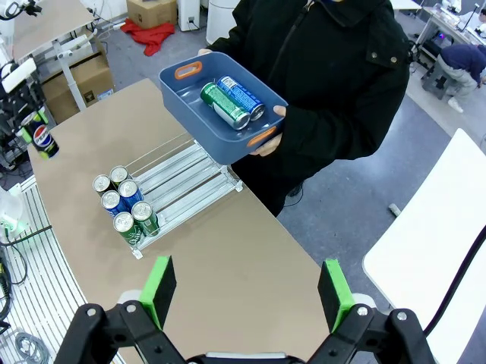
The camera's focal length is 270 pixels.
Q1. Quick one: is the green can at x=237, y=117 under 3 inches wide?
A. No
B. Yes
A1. B

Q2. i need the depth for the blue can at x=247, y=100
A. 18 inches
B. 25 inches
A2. B

